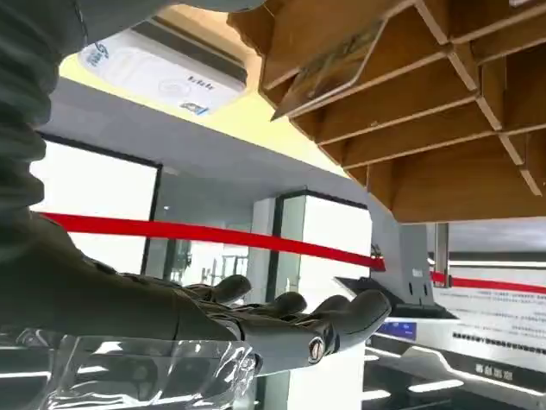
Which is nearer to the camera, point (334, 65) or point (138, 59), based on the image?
point (334, 65)

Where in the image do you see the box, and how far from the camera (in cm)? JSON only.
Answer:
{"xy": [481, 128], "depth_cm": 17.6}

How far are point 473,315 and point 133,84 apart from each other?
7.78 m

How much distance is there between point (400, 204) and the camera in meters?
0.27

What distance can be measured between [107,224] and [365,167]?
97.6 centimetres

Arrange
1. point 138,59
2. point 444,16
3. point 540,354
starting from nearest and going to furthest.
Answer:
point 444,16
point 138,59
point 540,354

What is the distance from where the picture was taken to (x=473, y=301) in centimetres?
676.1

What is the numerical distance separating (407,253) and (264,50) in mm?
1382

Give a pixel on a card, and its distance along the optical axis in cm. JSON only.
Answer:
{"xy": [335, 71], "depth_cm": 15.5}

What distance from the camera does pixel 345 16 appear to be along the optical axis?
173mm

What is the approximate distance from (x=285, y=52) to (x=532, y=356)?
7.38 m

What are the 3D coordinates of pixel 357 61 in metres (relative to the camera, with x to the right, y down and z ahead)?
(0.033, -0.056, 0.144)

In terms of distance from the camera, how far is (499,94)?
169mm

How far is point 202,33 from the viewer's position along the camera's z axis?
0.31m

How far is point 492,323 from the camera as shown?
6378mm

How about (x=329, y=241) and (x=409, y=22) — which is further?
(x=329, y=241)

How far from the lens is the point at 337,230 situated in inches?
160.68

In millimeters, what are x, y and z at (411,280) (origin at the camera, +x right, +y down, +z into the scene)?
(546, 300, 1438)

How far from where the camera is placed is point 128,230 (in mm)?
1098
